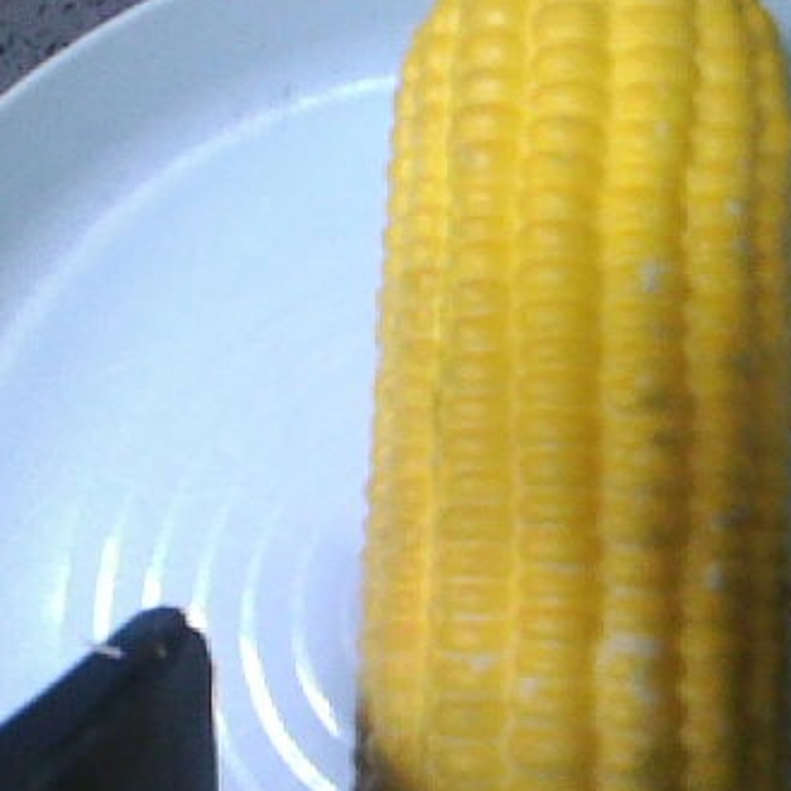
**how far to the corn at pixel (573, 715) from the fingertips
Answer in a sentence.**
I estimate 0.3 inches.

